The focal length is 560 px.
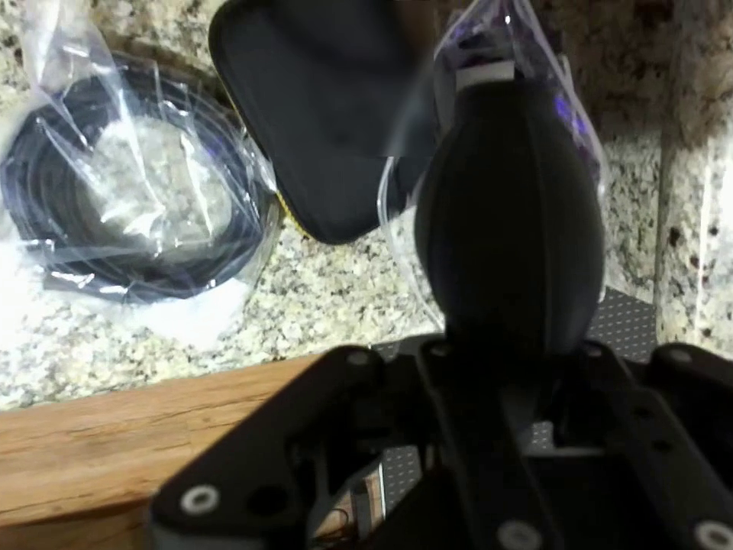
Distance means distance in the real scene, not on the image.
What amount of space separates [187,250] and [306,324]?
9.1 cm

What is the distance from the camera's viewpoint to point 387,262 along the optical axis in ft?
1.231

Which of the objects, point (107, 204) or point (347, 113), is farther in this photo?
point (107, 204)

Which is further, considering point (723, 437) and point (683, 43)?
point (683, 43)

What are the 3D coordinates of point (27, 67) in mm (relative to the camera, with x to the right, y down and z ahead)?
(-161, -99, 273)

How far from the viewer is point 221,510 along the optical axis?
0.269 ft

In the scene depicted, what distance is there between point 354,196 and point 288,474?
8.68 inches

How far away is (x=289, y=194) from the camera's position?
294mm

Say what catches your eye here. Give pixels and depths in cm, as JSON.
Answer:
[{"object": "counter", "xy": [327, 289], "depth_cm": 37.0}]

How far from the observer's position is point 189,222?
1.089 ft

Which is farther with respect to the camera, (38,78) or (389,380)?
(38,78)

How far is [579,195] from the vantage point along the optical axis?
125 mm

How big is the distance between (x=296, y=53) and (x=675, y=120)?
0.659ft

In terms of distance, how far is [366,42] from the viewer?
28.2cm

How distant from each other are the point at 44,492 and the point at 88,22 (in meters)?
1.320

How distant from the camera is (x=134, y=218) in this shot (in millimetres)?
323

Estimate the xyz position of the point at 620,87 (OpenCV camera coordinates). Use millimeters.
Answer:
(159, -118, 346)

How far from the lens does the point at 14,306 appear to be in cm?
32.7
